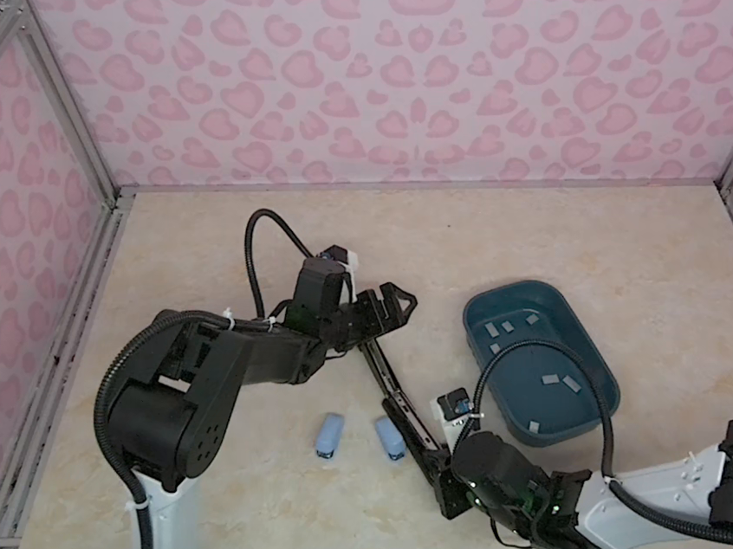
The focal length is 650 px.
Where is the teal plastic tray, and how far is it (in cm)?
(538, 390), 96.0 cm
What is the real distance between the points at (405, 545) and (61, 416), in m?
0.53
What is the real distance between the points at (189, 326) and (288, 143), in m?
0.65
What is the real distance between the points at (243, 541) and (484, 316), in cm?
47.9
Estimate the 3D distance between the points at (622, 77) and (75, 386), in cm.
100.8
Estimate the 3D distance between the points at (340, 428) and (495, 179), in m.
0.59
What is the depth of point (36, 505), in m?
0.87
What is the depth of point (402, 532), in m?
0.84
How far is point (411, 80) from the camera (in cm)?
109.3
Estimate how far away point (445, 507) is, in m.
0.78
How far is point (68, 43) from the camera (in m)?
1.03
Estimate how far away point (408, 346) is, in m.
1.01
